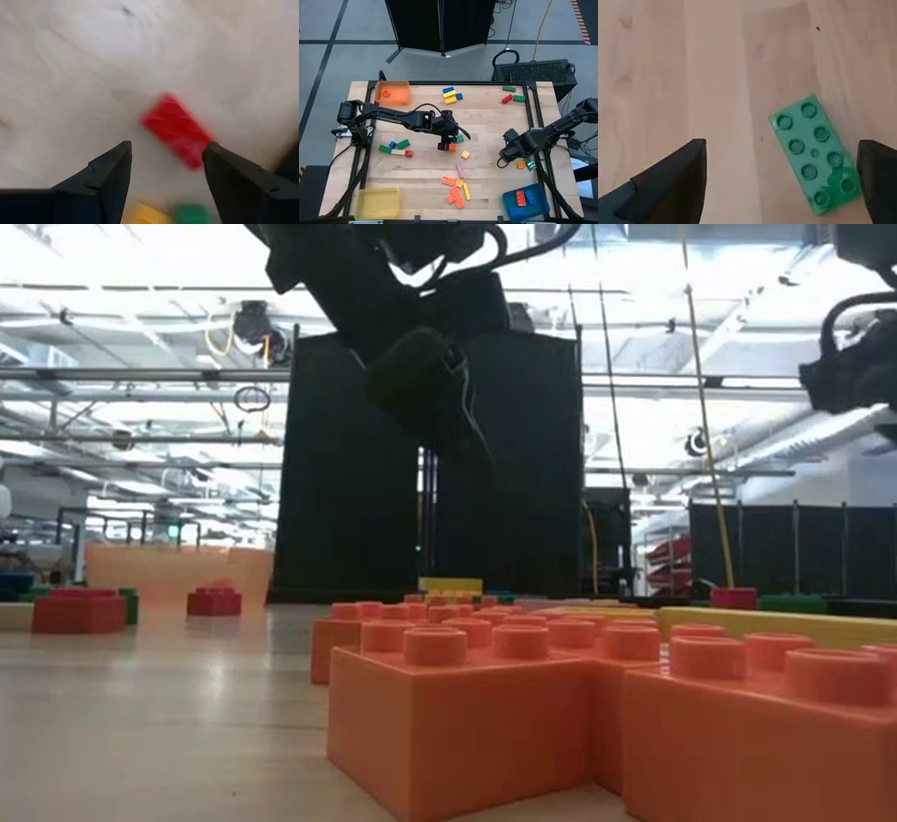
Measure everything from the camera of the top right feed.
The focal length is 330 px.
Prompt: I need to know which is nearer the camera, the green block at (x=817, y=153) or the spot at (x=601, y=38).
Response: The green block at (x=817, y=153) is in front.

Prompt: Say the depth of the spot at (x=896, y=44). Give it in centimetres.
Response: Close to 21.1 cm.

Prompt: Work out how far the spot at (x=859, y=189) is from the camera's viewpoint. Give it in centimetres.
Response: Roughly 18.2 cm.

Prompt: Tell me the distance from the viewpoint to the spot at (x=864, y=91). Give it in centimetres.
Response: Roughly 21.0 cm from the viewpoint.

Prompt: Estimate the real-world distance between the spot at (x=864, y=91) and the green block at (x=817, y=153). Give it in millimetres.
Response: Approximately 55 mm.

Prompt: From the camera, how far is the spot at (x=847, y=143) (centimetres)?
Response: It's 20.6 cm away.

